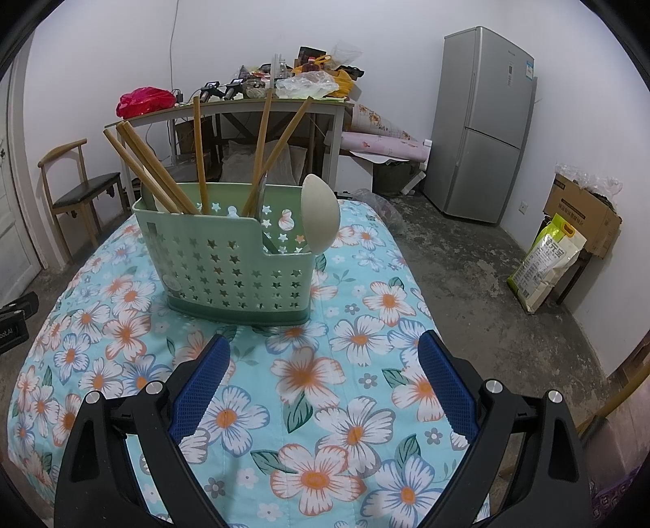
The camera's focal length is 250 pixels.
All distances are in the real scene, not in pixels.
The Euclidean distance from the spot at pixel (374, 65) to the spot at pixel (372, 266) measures 83.9 inches.
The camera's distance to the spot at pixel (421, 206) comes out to 75.4 inches.
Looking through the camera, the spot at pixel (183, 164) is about 43.9 inches away.
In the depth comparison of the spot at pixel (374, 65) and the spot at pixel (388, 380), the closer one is the spot at pixel (388, 380).
